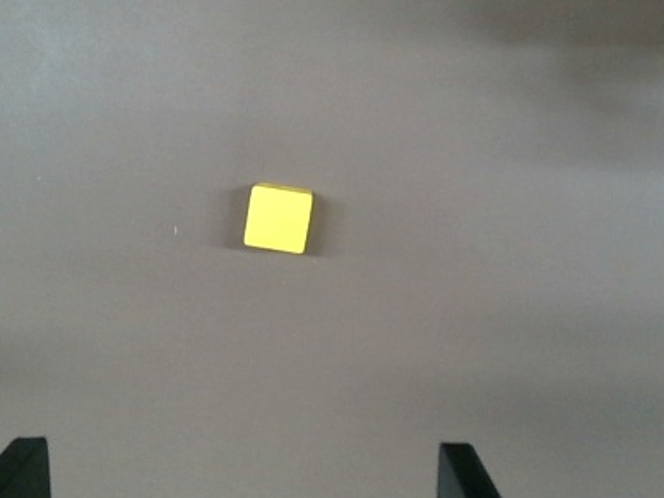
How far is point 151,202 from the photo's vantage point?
0.581m

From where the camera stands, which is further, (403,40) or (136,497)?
(136,497)

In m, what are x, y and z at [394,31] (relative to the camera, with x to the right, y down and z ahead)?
(0.053, -0.187, 0.565)

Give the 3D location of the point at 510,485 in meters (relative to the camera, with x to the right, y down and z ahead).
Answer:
(0.164, 0.218, 0.630)

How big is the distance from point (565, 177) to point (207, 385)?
0.370 m

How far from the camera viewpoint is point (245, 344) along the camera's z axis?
0.603m

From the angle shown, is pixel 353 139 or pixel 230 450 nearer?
pixel 353 139

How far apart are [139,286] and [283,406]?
17.1 cm

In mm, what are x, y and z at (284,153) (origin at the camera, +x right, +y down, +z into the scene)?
(-42, -84, 578)

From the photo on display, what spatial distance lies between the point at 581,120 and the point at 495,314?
0.607 ft

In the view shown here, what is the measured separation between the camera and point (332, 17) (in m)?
0.562

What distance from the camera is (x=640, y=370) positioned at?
61.7 centimetres

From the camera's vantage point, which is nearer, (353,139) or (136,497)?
(353,139)

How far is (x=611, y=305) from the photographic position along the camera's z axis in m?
0.607

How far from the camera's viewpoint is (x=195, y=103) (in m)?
0.569

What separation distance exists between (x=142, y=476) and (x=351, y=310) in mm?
252

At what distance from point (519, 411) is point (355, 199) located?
24.6 centimetres

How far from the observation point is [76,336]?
59.7cm

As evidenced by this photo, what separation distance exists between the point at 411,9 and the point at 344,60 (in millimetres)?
71

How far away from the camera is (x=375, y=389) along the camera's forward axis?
613mm

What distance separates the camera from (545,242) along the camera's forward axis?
0.597 metres
